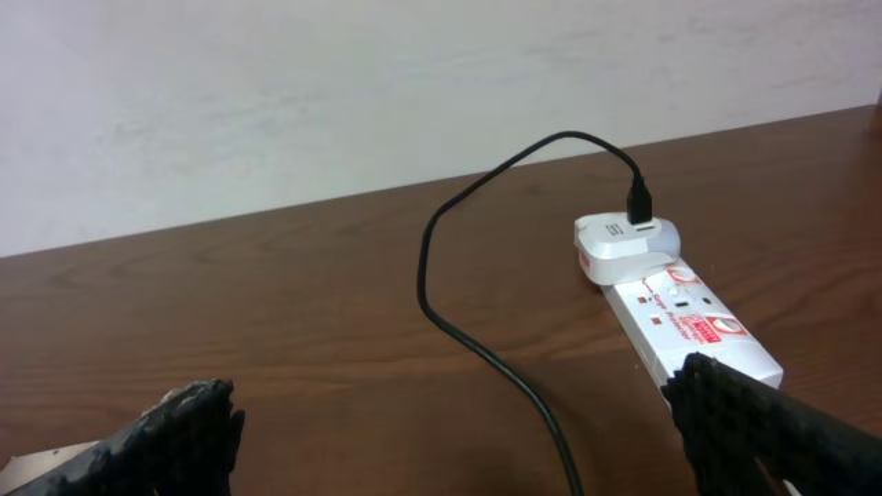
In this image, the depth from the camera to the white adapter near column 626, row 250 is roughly 32.5 cm.
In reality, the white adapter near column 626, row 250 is 7.1 cm wide.
